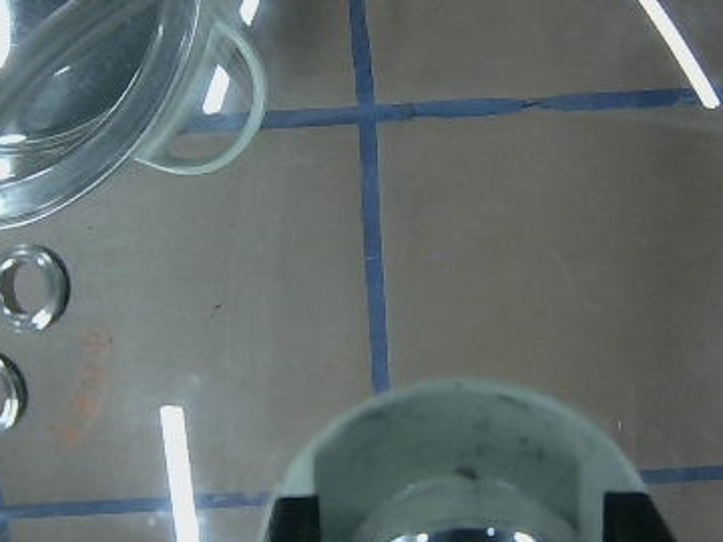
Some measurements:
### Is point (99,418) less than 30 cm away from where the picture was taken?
No

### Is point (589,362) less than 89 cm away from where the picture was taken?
Yes

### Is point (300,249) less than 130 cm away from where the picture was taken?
Yes

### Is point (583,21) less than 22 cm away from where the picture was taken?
No

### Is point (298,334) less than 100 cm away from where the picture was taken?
Yes

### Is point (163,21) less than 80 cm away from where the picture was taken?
Yes

